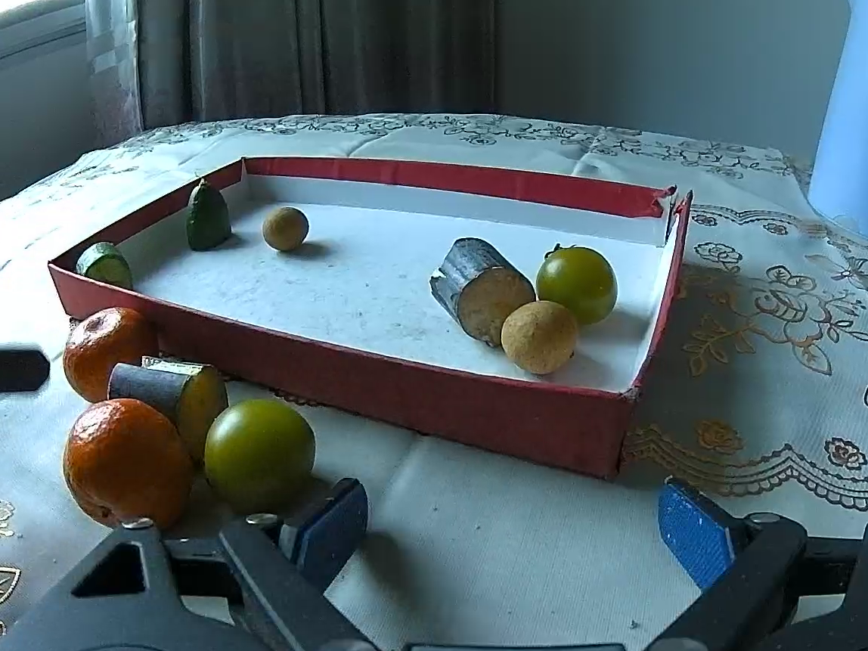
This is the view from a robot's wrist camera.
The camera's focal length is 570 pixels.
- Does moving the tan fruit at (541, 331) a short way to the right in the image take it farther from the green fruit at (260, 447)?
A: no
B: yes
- B
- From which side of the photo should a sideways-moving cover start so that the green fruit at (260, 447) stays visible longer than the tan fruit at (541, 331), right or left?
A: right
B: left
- A
